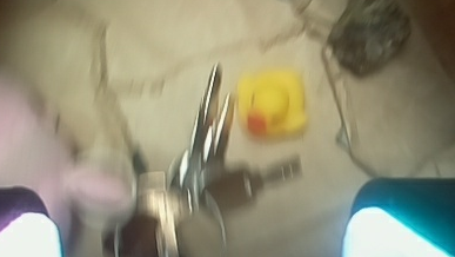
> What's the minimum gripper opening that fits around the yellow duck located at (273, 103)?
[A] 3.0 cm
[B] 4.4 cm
[A] 3.0 cm
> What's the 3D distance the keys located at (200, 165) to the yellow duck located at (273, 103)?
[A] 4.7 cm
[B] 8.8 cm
[A] 4.7 cm
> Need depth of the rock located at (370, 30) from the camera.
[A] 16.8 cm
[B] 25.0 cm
[A] 16.8 cm
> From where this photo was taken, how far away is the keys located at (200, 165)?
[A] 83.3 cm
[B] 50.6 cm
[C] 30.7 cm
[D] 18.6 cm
[D] 18.6 cm
